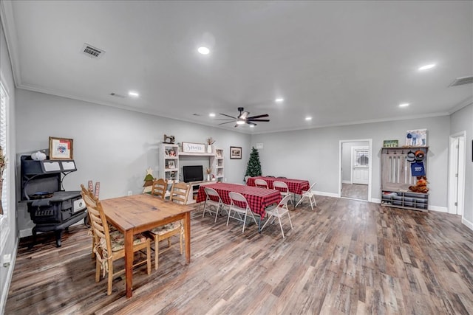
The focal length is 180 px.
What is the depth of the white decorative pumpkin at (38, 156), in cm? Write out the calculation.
Opposite edges: (30, 156), (46, 156)
True size ≈ 26.6 cm
Apparent size = 46 − 30 = 16 px
Depth = focal length × true size / apparent size = 180 × 26.6 / 16 = 299.2 cm
